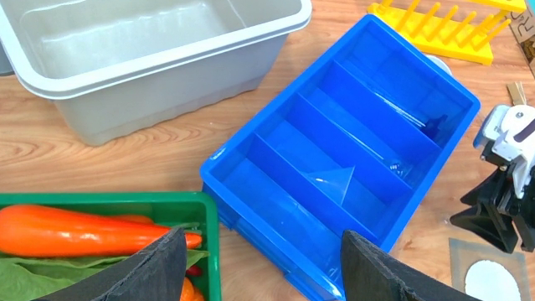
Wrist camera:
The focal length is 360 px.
Input: A puck slides from the carrot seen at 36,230 horizontally toward the left border of the image. Will it go over the image's central vertical line?
Output: no
Input: Which side of the photo is the carrot on, left or right?
Output: left
Input: Would the green crate seen at 174,208 have to move leftward in the picture to reach its centre?
Output: no
